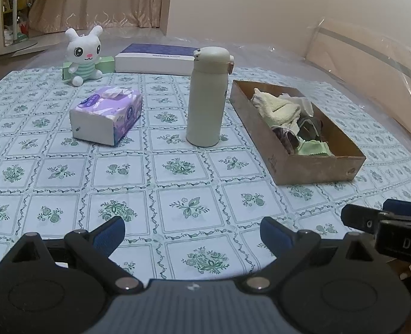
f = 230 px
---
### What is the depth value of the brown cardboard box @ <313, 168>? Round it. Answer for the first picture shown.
0.37 m.

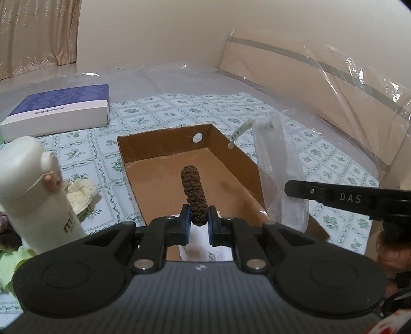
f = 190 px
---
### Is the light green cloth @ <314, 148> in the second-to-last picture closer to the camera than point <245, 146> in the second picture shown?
Yes.

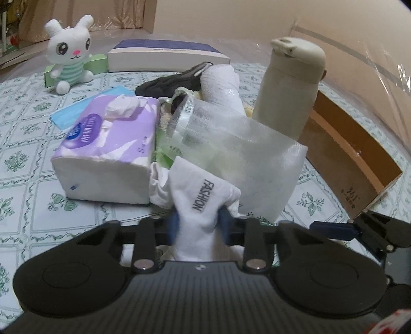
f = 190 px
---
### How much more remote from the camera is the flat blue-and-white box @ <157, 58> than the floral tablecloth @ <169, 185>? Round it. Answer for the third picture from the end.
0.35 m.

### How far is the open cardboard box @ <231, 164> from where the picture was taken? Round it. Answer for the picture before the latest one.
0.40 m.

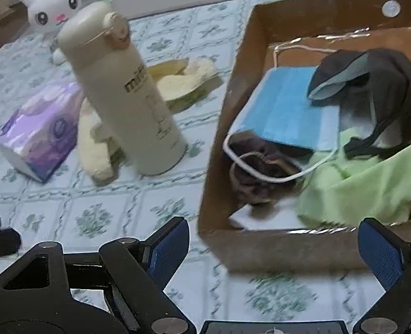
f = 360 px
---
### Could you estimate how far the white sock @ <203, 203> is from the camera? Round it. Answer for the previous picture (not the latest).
0.14 m.

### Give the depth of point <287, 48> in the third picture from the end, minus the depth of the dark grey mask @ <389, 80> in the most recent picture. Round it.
0.85 m.

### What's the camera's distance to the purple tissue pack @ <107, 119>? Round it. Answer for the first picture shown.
0.35 m.

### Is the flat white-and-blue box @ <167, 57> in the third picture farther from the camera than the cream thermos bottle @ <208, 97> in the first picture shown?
Yes.

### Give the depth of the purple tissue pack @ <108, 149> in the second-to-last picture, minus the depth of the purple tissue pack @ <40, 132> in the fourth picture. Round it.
-0.28 m.

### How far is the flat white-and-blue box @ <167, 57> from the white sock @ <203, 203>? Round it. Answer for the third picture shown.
0.48 m.

